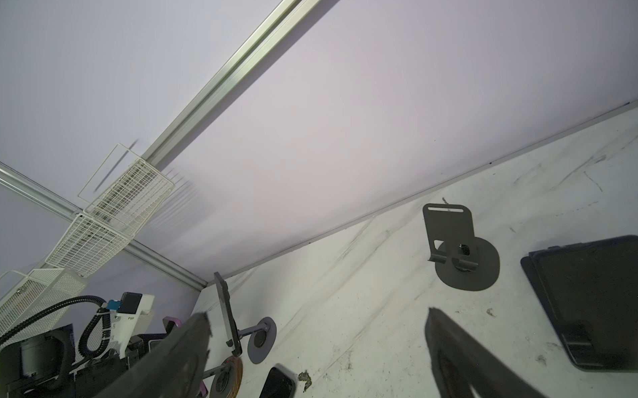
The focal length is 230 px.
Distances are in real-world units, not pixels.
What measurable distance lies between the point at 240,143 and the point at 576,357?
53.5 cm

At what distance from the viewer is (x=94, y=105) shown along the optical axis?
16.57 inches

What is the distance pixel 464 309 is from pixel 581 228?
171mm

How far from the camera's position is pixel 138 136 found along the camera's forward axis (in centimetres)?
45.7

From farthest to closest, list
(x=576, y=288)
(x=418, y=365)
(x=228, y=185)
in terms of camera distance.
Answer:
(x=228, y=185)
(x=418, y=365)
(x=576, y=288)

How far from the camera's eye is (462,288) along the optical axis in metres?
0.333

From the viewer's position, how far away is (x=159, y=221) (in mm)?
650

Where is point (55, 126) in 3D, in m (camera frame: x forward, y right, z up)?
(0.457, -0.555, 0.143)

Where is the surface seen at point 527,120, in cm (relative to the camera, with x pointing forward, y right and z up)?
(38.9, 35.4, 12.6)

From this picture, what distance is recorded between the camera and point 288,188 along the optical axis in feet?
1.734

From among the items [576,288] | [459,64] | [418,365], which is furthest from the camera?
[459,64]

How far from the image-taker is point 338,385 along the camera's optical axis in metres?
0.356

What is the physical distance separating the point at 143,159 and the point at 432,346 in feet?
1.874

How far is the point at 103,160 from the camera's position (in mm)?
506

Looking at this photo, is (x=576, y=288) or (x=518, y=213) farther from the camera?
(x=518, y=213)

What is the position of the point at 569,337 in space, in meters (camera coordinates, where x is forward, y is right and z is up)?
(0.221, 0.233, -0.121)

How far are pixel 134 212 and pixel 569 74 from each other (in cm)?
93.8

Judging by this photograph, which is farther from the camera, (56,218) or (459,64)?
(56,218)

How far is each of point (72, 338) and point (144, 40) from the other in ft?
1.445

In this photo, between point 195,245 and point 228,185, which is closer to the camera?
point 228,185

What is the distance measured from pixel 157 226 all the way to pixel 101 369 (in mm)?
401

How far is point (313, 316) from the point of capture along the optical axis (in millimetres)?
459

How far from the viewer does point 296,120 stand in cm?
41.6
